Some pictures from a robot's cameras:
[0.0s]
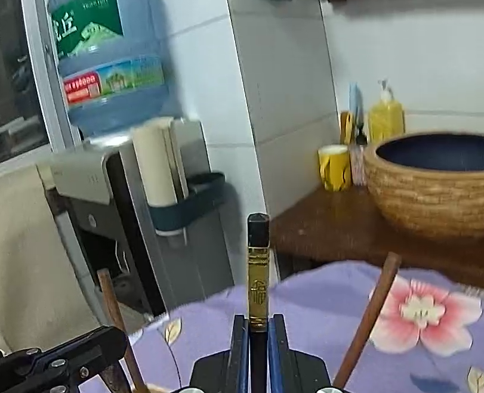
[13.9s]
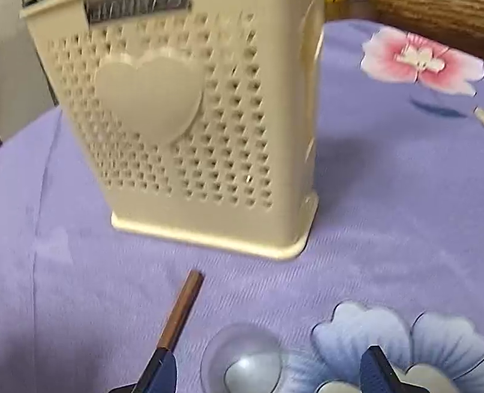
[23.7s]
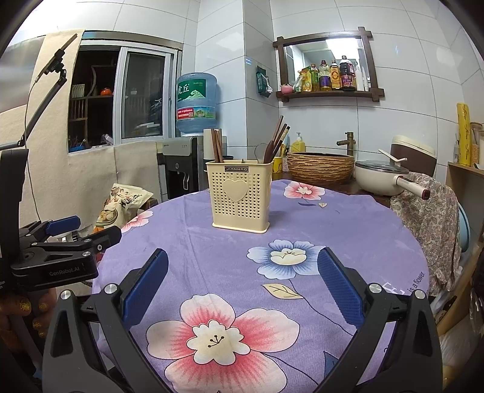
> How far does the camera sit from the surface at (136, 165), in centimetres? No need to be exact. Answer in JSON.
{"estimate_cm": 102}
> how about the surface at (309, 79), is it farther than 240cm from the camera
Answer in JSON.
{"estimate": false}
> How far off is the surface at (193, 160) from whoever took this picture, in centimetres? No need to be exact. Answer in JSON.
{"estimate_cm": 98}
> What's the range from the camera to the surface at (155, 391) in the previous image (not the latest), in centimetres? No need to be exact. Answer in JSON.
{"estimate_cm": 9}
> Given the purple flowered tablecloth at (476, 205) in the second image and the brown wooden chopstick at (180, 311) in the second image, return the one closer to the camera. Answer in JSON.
{"estimate": "brown wooden chopstick"}
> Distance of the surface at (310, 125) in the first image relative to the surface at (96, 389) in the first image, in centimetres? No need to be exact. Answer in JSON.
{"estimate_cm": 82}
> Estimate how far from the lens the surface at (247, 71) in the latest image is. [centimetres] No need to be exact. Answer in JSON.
{"estimate_cm": 95}
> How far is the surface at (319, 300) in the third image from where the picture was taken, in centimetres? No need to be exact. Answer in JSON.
{"estimate_cm": 20}
